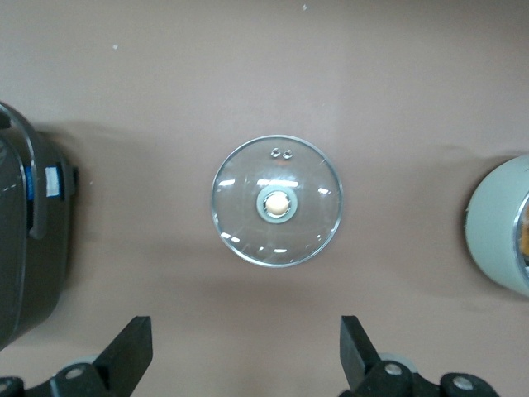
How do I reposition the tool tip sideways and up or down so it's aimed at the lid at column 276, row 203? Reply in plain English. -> Pointing the fingers straight at the lid at column 276, row 203 calls for a shift of 0.025 m to the right and 0.029 m up.
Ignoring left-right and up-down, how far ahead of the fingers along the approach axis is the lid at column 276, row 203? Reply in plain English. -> Along where the gripper points, the separation between its tips and the lid at column 276, row 203 is 0.365 m.
